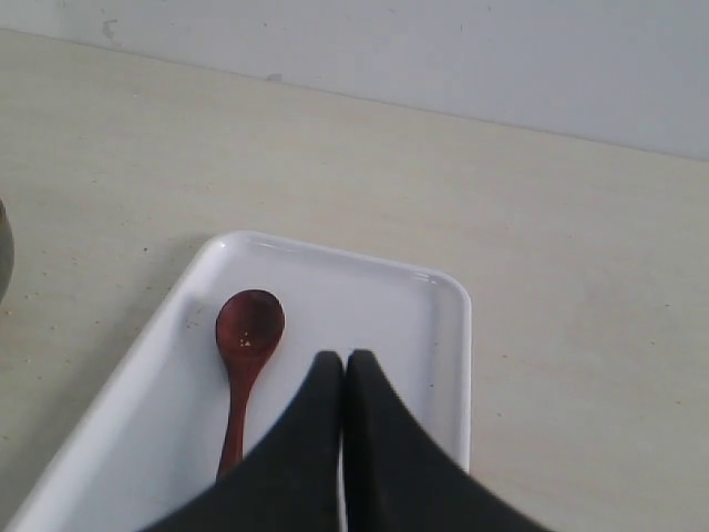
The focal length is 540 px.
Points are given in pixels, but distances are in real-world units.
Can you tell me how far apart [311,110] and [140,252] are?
306 millimetres

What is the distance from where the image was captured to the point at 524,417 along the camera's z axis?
32.3cm

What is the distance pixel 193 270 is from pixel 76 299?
2.92 inches

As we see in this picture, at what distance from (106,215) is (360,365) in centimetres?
38.1

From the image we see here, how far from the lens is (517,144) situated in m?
0.625

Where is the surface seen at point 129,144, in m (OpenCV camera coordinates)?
(-0.213, -0.093, 0.523)

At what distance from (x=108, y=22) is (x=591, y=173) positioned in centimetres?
58.4

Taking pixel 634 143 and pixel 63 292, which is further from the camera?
pixel 634 143

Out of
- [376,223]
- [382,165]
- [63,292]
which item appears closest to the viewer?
[63,292]

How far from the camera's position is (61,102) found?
0.573 m

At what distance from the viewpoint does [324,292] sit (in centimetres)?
38.6

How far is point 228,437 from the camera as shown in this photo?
0.282 m

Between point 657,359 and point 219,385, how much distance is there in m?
0.288

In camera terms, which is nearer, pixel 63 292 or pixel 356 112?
pixel 63 292

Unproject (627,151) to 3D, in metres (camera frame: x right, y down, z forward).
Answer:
(0.321, -0.107, 0.645)

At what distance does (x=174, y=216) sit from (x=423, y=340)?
0.733 ft

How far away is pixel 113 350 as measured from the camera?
1.076 feet

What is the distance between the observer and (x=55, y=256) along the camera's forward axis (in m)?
0.388

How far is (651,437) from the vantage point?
32.1cm

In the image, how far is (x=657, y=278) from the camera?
1.466ft

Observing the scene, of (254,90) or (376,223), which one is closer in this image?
(376,223)

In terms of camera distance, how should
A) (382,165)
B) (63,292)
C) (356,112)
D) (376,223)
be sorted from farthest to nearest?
1. (356,112)
2. (382,165)
3. (376,223)
4. (63,292)

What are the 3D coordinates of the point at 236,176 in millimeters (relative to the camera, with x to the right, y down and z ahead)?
(-107, -60, 500)
